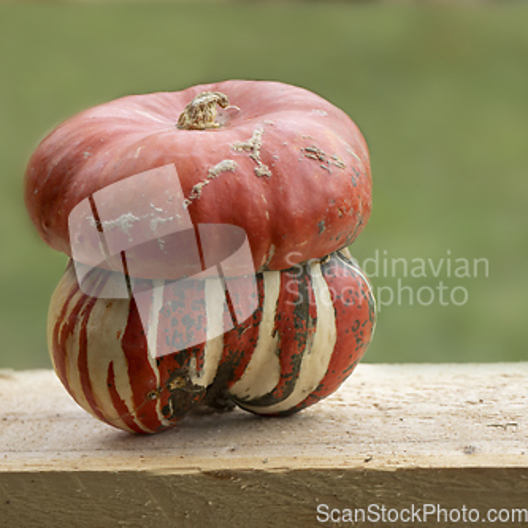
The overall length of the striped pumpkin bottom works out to 12.8 cm.
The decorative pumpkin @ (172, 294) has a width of 15.0 cm.
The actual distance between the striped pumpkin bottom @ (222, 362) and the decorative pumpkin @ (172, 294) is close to 3.7 cm.
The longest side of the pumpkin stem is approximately 2.3 cm.
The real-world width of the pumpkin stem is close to 1.5 cm.
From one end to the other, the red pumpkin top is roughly 13.0 cm.
